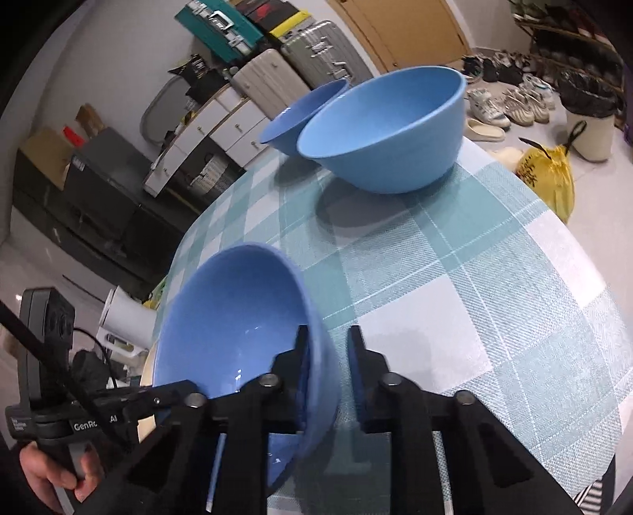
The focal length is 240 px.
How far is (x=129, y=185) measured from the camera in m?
1.284

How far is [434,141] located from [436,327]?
12.7cm

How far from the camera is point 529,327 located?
0.356 feet

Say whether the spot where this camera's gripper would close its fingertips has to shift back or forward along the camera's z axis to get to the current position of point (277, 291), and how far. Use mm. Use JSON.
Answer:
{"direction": "forward", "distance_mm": 48}

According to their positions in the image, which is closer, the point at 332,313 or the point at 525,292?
the point at 525,292

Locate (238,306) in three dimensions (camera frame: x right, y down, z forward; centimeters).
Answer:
(-7.4, 2.6, 19.1)

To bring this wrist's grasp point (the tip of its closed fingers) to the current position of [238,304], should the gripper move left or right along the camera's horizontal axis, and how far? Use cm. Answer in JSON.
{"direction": "left", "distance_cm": 7.5}

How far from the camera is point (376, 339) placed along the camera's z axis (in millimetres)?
169

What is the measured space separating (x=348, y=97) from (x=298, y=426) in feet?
0.987

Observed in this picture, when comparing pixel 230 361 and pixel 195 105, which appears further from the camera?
pixel 195 105

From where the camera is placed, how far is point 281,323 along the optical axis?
18.3 cm

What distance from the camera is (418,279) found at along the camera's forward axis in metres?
0.173

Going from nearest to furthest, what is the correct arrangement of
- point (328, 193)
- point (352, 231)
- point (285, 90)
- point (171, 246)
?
point (352, 231) → point (328, 193) → point (285, 90) → point (171, 246)

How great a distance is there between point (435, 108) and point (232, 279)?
26.0 centimetres

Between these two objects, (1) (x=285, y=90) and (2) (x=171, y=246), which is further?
(2) (x=171, y=246)

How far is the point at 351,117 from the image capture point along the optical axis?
0.236 meters

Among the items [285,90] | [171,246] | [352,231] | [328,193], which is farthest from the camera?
[171,246]

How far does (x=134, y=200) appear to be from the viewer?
4.308 feet

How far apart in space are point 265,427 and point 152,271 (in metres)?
2.514

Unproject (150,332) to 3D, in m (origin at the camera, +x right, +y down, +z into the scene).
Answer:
(-0.577, 0.190, 0.617)

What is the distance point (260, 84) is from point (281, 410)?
58.59 inches

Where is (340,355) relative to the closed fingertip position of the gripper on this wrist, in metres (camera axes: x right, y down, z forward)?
(0.008, 0.026, 0.050)

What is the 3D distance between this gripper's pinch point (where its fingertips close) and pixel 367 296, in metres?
0.072

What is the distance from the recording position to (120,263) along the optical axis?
1.755m

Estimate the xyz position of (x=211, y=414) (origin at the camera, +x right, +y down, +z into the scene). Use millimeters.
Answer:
(-39, 47, 64)

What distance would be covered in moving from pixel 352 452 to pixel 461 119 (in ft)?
0.836

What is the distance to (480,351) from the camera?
4.83 inches
